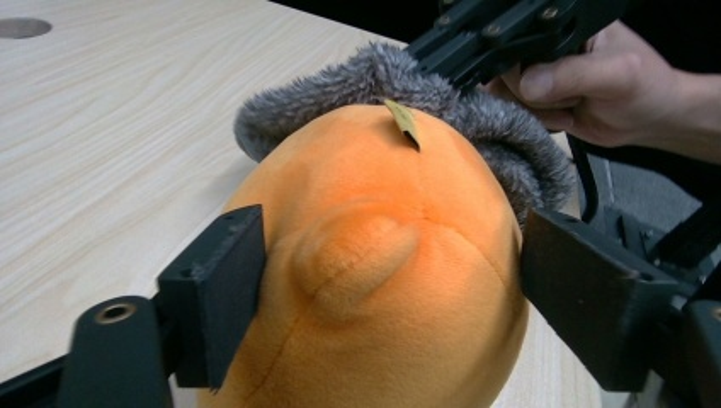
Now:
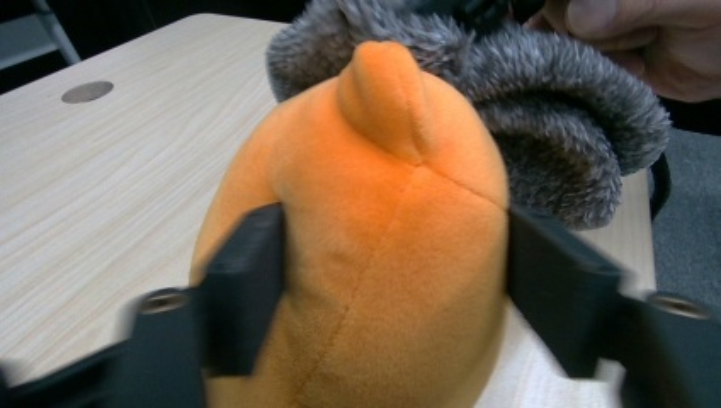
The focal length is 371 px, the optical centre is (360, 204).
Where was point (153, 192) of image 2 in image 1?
[120, 146]
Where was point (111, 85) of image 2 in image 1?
[48, 26]
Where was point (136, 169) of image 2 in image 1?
[95, 119]
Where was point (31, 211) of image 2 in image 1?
out of view
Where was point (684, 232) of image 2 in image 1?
hidden
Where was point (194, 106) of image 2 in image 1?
[157, 63]
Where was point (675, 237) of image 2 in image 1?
hidden
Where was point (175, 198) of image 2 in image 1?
[147, 153]
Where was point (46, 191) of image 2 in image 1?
out of view
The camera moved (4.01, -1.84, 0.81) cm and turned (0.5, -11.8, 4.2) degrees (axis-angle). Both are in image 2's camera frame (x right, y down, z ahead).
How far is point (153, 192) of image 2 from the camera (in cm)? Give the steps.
Same point in image 1: (120, 146)
Lens distortion: small
With the camera's turn undone = (120, 146) rotated by (-0.5, 11.8, -4.2) degrees = (214, 168)
Parallax in x = 214 - 153 = 61 px
Pixels from centre = 214 - 360 = -146 px
Depth = (focal length * move right - pixels from centre * move ahead) / parallax = (371 * 4.01 - (-146) * 0.81) / 61 = (1487.71 - (-118.26)) / 61 = 1605.97 / 61 = 26.3 cm
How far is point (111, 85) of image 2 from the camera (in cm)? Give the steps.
Same point in image 1: (48, 26)
Lens distortion: small
With the camera's turn undone = (48, 26) rotated by (-0.5, 11.8, -4.2) degrees = (152, 71)
Parallax in x = 152 - 111 = 41 px
Pixels from centre = 152 - 360 = -208 px
Depth = (focal length * move right - pixels from centre * move ahead) / parallax = (371 * 4.01 - (-208) * 0.81) / 41 = (1487.71 - (-168.48)) / 41 = 1656.19 / 41 = 40.4 cm
